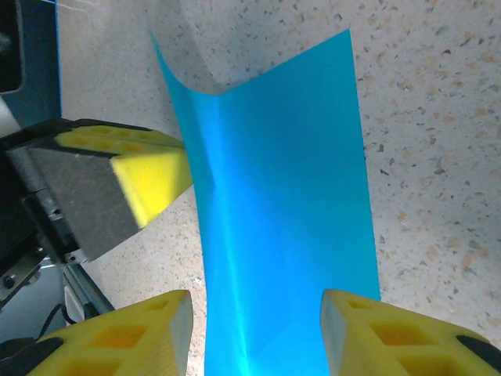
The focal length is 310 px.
Need the left-right offset of the strip at column 290, row 196 wrt the fingertips. Reply in plain English.
Answer: Seen from the wrist camera, the strip at column 290, row 196 is offset from the fingertips by 20 mm to the right.
Would the gripper still be short of the strip at column 290, row 196 after advancing 190 mm in the direction it points?
Answer: Nope
